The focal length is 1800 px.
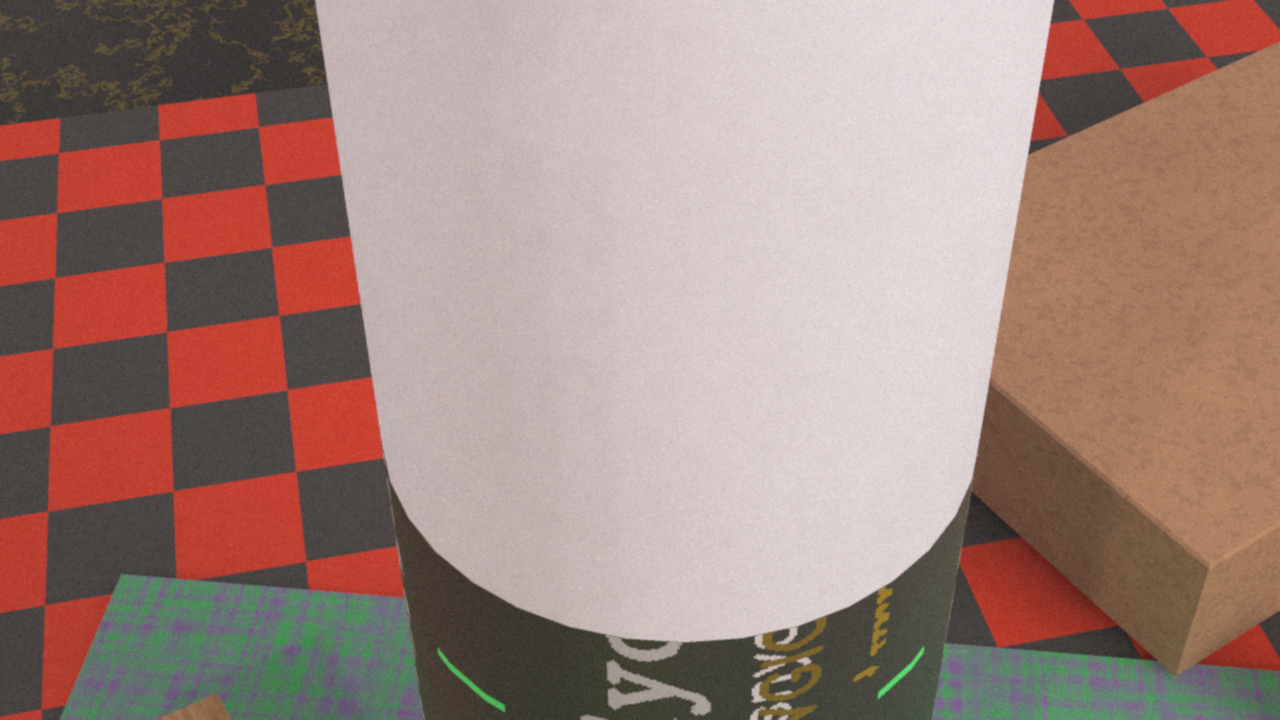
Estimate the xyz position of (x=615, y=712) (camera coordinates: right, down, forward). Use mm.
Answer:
(-3, 48, 247)

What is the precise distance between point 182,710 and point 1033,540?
208 millimetres

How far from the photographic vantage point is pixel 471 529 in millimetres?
235

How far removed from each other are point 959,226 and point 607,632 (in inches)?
2.84

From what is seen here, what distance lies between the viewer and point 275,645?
430 mm

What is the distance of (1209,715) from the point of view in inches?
16.27

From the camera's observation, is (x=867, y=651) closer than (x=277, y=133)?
Yes

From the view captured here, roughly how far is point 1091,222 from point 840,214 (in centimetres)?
30.9

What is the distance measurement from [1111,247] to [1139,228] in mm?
12

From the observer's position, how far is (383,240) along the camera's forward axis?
213mm

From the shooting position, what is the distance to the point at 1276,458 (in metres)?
0.418

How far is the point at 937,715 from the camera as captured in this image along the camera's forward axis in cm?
41.4

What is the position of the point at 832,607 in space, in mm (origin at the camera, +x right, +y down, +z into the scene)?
(25, 33, 238)

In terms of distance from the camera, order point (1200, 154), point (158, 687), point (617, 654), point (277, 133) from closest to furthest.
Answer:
point (617, 654) → point (158, 687) → point (1200, 154) → point (277, 133)

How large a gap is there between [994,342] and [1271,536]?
0.196 meters

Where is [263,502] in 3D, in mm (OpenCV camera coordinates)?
(-98, 37, 468)

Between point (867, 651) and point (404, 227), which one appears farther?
point (867, 651)

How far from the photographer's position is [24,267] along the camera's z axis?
53.9 cm

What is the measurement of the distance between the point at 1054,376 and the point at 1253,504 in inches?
2.24

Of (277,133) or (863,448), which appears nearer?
(863,448)

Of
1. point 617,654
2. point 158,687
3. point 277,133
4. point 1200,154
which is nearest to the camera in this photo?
point 617,654

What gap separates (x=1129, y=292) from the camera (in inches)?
18.16

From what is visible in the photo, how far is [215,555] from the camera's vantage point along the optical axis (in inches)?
17.91
